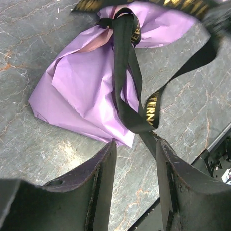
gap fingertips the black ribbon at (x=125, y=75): 13 cm
